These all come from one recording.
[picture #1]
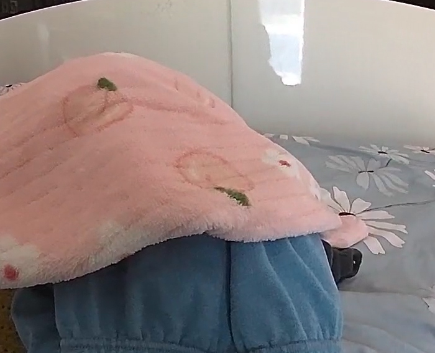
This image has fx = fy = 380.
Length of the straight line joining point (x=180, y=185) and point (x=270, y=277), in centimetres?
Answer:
about 7.5 centimeters
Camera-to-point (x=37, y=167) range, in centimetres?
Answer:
about 19.7 centimeters
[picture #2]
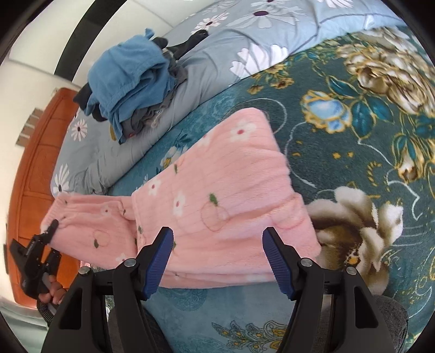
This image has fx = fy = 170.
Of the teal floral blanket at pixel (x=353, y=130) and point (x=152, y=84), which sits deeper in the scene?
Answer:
point (x=152, y=84)
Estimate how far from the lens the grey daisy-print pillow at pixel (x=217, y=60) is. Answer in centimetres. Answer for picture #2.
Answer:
about 29.5 centimeters
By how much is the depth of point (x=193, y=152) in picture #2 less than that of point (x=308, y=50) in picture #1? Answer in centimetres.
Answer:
119.7 centimeters
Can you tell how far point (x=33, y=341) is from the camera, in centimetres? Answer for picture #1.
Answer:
about 20.8 centimeters
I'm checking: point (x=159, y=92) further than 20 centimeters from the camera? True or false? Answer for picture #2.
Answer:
true
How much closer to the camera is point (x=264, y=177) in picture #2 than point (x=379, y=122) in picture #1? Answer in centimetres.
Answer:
132.2 centimeters
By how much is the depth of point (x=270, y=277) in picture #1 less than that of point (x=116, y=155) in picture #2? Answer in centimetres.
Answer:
28.4 centimeters
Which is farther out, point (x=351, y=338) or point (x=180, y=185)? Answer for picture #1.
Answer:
point (x=351, y=338)
